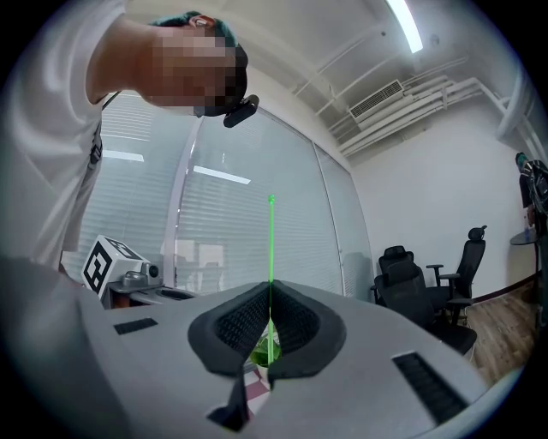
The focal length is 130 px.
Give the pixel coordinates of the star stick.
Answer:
(271, 248)

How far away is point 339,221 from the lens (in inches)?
43.75

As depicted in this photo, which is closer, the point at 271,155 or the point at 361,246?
the point at 271,155

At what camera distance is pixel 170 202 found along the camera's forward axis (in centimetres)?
39.0

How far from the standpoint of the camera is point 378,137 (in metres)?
1.501

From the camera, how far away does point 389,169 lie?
1.614 m

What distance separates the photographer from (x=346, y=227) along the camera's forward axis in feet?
3.858

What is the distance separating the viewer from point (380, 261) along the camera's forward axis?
5.067 feet

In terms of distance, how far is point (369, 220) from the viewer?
1.800m

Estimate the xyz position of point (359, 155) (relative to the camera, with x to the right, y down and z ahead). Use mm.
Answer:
(1567, -1132, 2024)

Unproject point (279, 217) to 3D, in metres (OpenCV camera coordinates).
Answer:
(0.027, 0.003, 0.684)

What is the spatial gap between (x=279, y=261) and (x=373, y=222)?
191.3 centimetres

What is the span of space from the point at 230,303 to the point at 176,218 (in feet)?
1.478

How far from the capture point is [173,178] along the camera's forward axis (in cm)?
41.4

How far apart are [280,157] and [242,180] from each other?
1.272ft

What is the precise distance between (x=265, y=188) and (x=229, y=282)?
47.8cm

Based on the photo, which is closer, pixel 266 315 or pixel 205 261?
pixel 266 315

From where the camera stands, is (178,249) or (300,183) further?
(300,183)
